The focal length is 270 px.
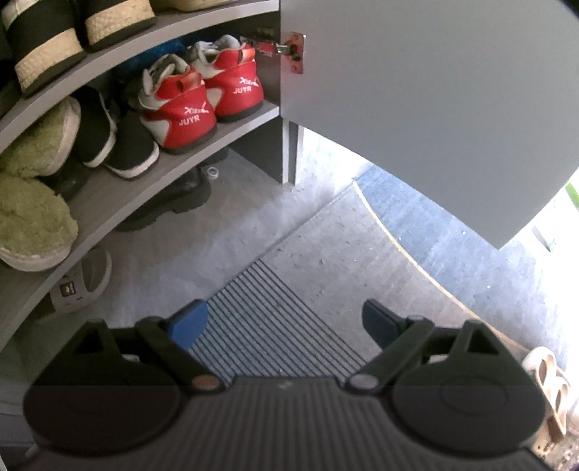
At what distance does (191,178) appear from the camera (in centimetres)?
49.7

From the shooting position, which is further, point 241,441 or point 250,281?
point 250,281

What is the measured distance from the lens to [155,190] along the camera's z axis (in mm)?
317

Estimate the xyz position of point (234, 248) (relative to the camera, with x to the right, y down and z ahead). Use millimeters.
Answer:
(-102, 15, 490)

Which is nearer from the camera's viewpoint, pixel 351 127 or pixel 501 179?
pixel 501 179

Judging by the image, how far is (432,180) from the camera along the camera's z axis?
306 mm

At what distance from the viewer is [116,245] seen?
48.9 cm

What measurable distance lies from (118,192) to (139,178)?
3.6 centimetres

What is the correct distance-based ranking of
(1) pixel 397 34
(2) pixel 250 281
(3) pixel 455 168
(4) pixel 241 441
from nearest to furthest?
(4) pixel 241 441 < (1) pixel 397 34 < (3) pixel 455 168 < (2) pixel 250 281

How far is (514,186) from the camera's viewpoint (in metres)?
0.22

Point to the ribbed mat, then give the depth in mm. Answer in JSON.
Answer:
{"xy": [275, 326], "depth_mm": 419}

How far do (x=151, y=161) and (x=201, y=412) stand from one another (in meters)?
0.34

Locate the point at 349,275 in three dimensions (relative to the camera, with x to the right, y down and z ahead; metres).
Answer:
(0.105, 0.063, 0.463)

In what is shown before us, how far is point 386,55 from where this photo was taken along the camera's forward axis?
0.23m

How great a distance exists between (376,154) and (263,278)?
0.27 metres

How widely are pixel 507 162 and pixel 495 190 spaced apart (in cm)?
4.2

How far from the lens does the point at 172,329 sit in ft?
0.31

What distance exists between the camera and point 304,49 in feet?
0.93
